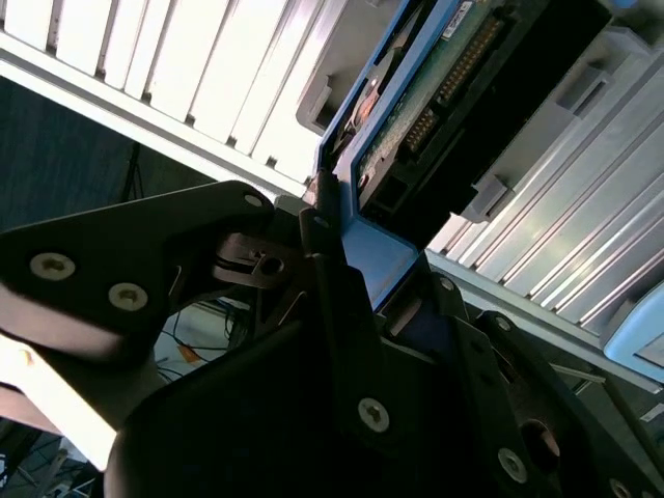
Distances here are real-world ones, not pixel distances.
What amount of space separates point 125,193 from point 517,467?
1.210 m

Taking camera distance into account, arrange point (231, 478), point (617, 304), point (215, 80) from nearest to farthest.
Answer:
point (231, 478) < point (215, 80) < point (617, 304)

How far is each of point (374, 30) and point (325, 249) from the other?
0.880ft

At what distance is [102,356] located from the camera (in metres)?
0.068

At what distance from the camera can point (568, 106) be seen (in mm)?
321

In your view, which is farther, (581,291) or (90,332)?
(581,291)

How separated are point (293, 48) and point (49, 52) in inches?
7.98

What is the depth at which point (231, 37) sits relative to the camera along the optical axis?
0.327m

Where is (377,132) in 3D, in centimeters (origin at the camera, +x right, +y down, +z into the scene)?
(1.8, -4.3, 15.5)

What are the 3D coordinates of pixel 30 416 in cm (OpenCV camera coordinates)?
(-6.0, 3.4, 8.1)

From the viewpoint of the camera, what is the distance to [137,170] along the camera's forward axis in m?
1.160

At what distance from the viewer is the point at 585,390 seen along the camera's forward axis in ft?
5.216

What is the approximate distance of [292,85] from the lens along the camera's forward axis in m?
0.345

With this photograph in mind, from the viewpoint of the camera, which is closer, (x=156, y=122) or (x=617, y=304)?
(x=156, y=122)

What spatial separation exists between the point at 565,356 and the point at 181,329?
1.440 meters

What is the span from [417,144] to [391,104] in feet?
0.115

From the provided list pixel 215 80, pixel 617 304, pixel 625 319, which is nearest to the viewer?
pixel 215 80

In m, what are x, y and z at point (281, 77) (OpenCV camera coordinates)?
(-0.041, -0.140, 0.341)

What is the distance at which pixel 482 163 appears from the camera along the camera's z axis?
11.8 cm

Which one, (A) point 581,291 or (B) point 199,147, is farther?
(A) point 581,291

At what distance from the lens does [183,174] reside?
4.108 ft

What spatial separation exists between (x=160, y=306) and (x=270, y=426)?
0.029 meters

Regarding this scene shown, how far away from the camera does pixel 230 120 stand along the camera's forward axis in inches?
14.27
